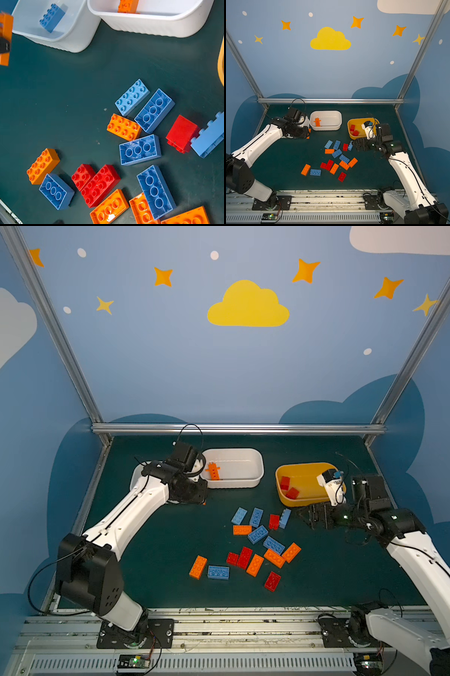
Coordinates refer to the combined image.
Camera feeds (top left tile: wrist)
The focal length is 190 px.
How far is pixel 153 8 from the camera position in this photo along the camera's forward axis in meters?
0.40

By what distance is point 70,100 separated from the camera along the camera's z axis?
0.46 m

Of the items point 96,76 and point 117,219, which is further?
point 96,76

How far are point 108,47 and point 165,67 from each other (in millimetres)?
151

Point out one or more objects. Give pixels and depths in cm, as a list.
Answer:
- loose legos [141,151]: 30.4 cm

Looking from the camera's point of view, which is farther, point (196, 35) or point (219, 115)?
point (196, 35)

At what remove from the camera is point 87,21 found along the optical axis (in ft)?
1.42

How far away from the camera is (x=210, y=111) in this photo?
276 mm

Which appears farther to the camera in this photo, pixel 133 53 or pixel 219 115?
pixel 133 53

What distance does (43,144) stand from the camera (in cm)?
46.7

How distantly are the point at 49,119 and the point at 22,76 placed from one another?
0.18 meters

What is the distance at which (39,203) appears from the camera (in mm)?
423

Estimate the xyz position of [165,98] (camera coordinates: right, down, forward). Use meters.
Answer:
(0.090, -0.021, 0.313)

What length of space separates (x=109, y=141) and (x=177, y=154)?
0.437ft

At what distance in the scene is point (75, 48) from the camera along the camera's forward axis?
46.8 centimetres

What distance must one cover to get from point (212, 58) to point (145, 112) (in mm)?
140

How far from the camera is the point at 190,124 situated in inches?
10.23

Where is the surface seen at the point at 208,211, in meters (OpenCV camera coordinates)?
(0.133, 0.128, 0.238)
